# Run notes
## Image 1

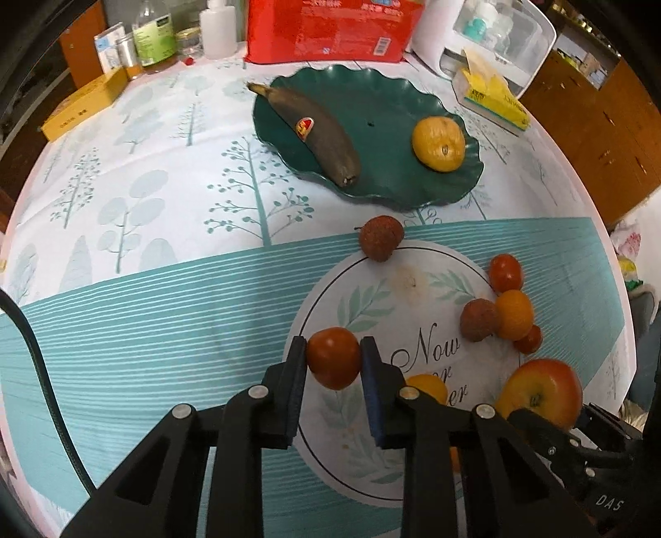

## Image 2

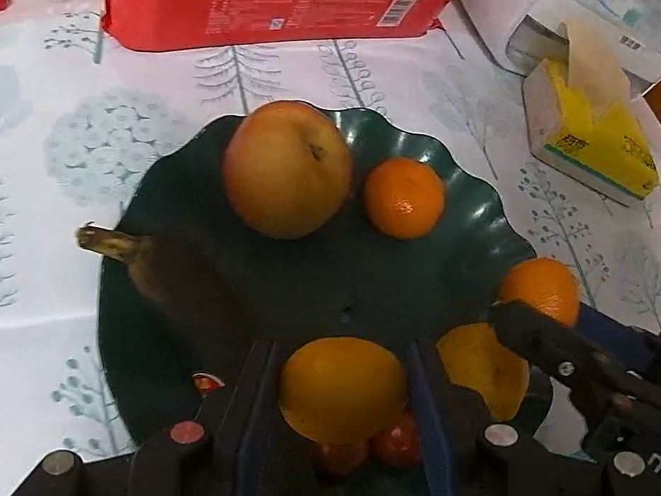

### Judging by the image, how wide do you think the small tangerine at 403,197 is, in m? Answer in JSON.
{"result_m": 0.047}

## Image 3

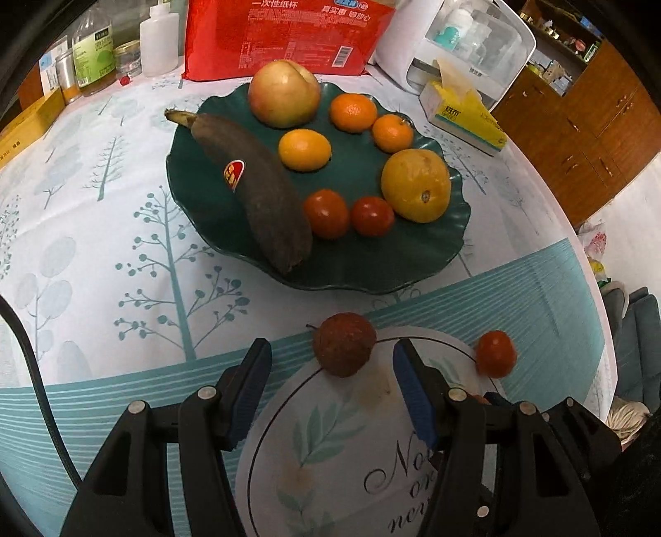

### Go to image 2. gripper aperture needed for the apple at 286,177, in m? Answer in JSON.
{"result_m": 0.063}

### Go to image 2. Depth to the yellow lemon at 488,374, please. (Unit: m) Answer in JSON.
{"result_m": 0.178}

